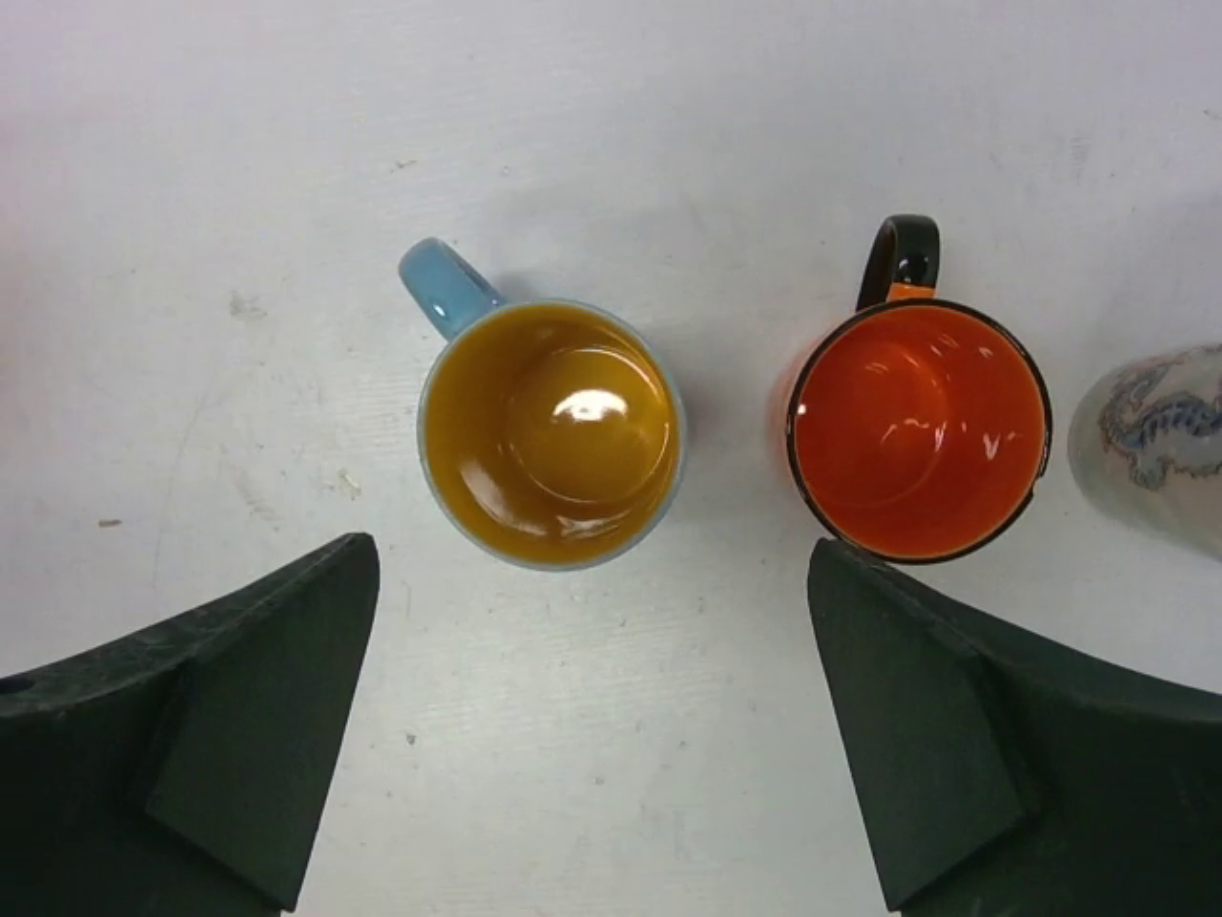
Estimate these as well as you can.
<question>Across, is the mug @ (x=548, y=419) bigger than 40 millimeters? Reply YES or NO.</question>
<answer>YES</answer>
